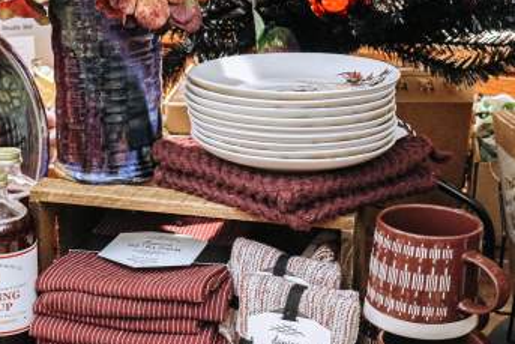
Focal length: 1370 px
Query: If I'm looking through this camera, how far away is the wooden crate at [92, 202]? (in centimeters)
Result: around 127 centimeters
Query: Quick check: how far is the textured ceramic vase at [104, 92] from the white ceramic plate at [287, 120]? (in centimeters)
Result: around 19 centimeters
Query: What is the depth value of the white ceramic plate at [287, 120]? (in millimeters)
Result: around 1156 millimeters
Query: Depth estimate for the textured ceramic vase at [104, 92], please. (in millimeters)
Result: around 1268 millimeters
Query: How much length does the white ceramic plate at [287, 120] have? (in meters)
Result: around 0.17 meters
